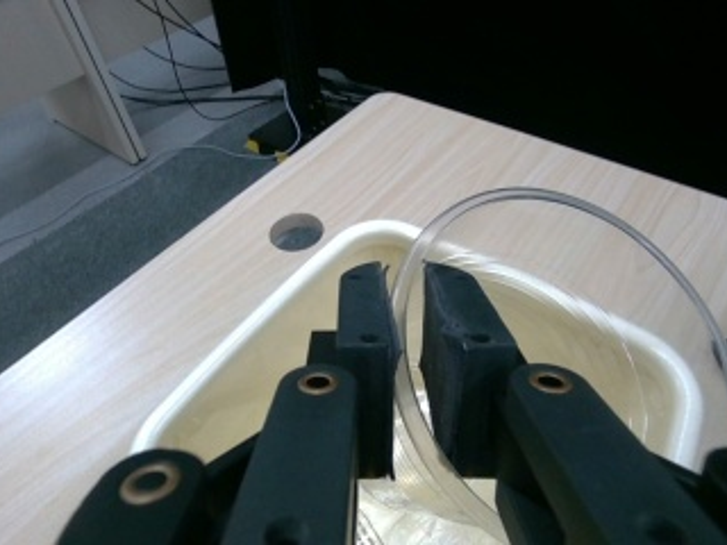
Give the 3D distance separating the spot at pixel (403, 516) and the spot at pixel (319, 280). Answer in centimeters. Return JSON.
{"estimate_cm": 15.8}
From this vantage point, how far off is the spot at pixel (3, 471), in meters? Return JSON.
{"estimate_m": 0.319}
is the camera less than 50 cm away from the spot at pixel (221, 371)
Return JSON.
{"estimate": true}
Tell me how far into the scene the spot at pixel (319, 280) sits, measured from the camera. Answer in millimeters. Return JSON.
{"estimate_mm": 219}
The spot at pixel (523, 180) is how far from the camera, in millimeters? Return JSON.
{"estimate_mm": 485}
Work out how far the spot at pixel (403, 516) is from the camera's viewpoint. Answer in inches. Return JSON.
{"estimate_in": 11.2}
